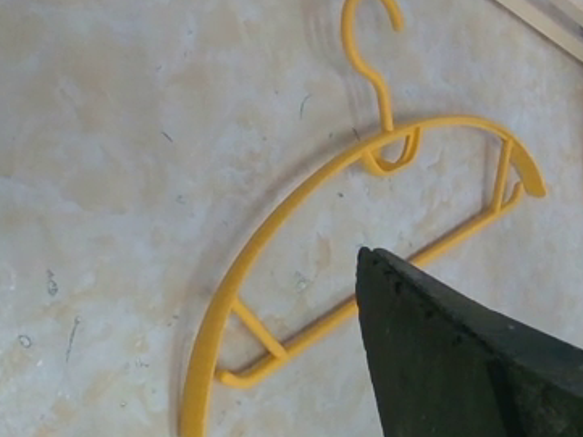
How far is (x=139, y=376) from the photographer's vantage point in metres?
0.310

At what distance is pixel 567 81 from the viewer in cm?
67.9

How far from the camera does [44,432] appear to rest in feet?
0.898

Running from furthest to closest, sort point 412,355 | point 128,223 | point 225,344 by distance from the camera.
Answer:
point 225,344, point 128,223, point 412,355

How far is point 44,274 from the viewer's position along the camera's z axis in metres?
0.276

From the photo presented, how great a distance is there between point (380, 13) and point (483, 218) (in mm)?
170

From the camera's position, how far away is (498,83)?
58.0cm

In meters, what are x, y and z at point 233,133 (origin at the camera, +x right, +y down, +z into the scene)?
(-0.031, -0.044, 0.361)

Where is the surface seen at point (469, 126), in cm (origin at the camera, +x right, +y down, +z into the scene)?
(12.7, -6.9, 54.2)

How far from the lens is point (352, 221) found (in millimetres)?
431

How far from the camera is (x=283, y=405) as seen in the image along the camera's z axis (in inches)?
14.98

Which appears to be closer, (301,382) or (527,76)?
(301,382)

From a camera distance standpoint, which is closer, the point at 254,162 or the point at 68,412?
the point at 68,412

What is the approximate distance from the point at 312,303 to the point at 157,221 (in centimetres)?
11.7

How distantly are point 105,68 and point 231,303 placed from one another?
0.403 ft

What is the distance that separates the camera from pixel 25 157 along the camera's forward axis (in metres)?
0.271

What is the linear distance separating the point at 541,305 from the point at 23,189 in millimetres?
467

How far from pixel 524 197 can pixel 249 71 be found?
1.027 feet

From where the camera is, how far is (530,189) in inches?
23.61

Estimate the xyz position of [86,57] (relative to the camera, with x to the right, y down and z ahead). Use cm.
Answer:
(-9.0, -7.1, 29.4)

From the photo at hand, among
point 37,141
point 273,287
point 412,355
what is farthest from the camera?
point 273,287

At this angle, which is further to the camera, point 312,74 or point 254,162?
point 312,74

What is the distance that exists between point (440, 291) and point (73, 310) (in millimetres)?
202
